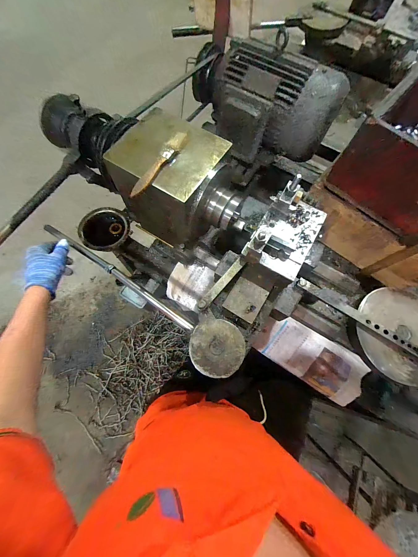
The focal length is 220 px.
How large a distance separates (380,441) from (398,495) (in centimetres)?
72.8

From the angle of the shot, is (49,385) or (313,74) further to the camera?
(49,385)

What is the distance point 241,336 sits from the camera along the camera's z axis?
1.322 feet

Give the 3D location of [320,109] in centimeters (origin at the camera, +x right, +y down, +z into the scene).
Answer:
(24.6, -37.7, 48.7)

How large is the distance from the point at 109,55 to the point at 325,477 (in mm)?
2959

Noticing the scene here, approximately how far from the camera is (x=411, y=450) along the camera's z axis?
1088 mm

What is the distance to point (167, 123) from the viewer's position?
1.329 feet

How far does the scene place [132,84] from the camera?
1759 millimetres

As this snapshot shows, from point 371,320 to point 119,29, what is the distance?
2.33m

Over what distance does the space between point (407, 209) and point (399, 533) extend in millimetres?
710

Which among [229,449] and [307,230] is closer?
[229,449]

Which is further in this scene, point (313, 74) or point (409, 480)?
point (409, 480)

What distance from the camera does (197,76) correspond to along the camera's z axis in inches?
23.59

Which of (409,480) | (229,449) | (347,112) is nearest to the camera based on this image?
(229,449)

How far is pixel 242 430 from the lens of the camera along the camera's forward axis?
34.7cm

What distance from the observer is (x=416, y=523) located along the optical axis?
0.51m

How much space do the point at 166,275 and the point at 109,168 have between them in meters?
0.32

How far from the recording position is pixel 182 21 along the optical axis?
1.67 m

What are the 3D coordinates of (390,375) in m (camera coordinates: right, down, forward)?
(0.347, 0.186, 0.426)

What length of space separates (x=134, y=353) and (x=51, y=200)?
2.743 feet

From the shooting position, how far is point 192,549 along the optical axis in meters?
0.13

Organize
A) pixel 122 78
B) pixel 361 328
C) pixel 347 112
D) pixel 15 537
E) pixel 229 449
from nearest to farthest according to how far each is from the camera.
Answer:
pixel 15 537, pixel 229 449, pixel 361 328, pixel 347 112, pixel 122 78

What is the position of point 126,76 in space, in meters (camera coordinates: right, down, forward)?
(-0.645, -1.571, 1.690)
